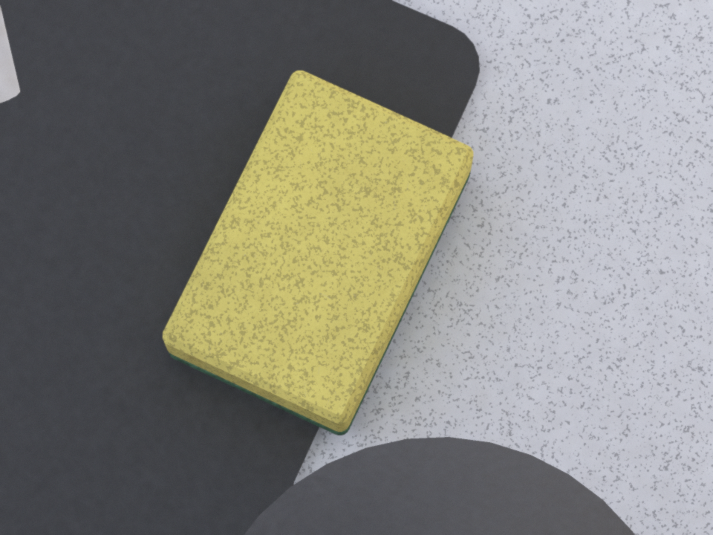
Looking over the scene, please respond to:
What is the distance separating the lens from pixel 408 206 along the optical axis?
2.140 ft

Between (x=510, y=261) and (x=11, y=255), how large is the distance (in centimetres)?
14.2

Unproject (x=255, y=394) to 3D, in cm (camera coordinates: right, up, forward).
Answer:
(-2.8, -3.5, 66.0)

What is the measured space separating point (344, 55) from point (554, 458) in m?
0.132

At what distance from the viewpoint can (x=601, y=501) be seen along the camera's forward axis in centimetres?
42.7

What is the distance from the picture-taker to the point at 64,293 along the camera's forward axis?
26.45 inches

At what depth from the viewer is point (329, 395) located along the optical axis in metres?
0.641

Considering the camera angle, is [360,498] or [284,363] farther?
[284,363]

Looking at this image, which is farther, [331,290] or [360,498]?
[331,290]

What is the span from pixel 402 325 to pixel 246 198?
0.194 ft

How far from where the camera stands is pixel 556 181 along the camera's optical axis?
68.2 cm

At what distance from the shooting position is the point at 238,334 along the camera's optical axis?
644 mm

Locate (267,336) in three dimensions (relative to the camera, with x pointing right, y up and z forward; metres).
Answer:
(-0.024, -0.019, 0.644)

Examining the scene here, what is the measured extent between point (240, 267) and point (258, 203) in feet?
0.061

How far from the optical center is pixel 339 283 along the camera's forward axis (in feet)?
2.125

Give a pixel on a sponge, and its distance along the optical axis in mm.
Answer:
(318, 252), 650 mm

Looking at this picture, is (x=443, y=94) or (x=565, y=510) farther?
(x=443, y=94)

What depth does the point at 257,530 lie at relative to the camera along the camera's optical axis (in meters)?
0.423
